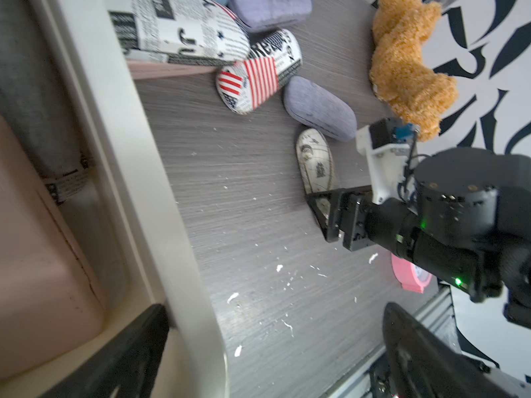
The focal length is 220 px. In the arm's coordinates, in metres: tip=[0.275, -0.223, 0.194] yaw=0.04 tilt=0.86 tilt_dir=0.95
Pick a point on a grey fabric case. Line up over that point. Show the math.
Grey fabric case: pixel (313, 105)
Where the gripper would land: (172, 267)
Error right in the picture ≈ 0.185 m
Error up in the picture ≈ 0.218 m
Picture right, in the arm's axes = (cos(yaw), sin(yaw)) = (cos(0.04), sin(0.04)) = (0.999, 0.040)
Picture up, in the arm's axes = (-sin(yaw), cos(yaw)) = (-0.040, 0.999)
Move = error right · picture right + error up · picture up = 0.185 · (0.999, 0.040) + 0.218 · (-0.040, 0.999) = (0.176, 0.225) m
Goal = tip + move = (0.275, -0.223) + (0.176, 0.225) = (0.451, 0.002) m
Length of the move = √(0.176² + 0.225²) = 0.286 m
Lined up to begin with (within 0.02 m)? 0.286 ≥ 0.02, so no
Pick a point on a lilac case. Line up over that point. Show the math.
Lilac case: pixel (262, 15)
Where the gripper would land: (172, 267)
Error right in the picture ≈ 0.091 m
Error up in the picture ≈ 0.320 m
Picture right, in the arm's axes = (cos(yaw), sin(yaw)) = (cos(0.04), sin(0.04)) = (0.999, 0.040)
Picture up, in the arm's axes = (-sin(yaw), cos(yaw)) = (-0.040, 0.999)
Move = error right · picture right + error up · picture up = 0.091 · (0.999, 0.040) + 0.320 · (-0.040, 0.999) = (0.078, 0.323) m
Goal = tip + move = (0.275, -0.223) + (0.078, 0.323) = (0.353, 0.100) m
Length of the move = √(0.078² + 0.323²) = 0.332 m
Lined up to begin with (within 0.02 m)? 0.332 ≥ 0.02, so no
